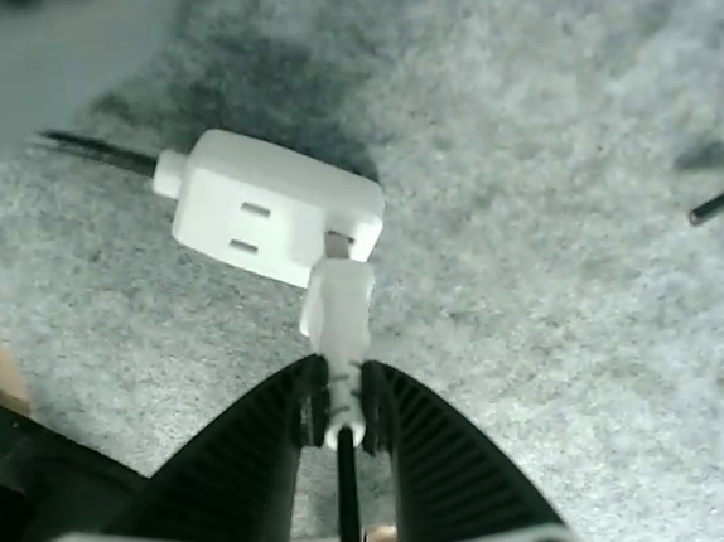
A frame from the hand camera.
Of pixel (353, 201) and pixel (415, 488), the more distant from the viewpoint is pixel (353, 201).
The estimated depth of the white outlet block at (274, 208) from the camera is 13.8 cm.
The depth of the small white two-prong plug at (338, 315) is 12.4 cm.
Pixel (541, 475) lies at roughly 22.5 cm from the camera.
Of the two, pixel (705, 367) and pixel (686, 143), the farther is pixel (705, 367).
The distance between the lens and pixel (415, 138) is 14.0 cm.
Looking through the camera, pixel (370, 143) is about 14.2 cm away.
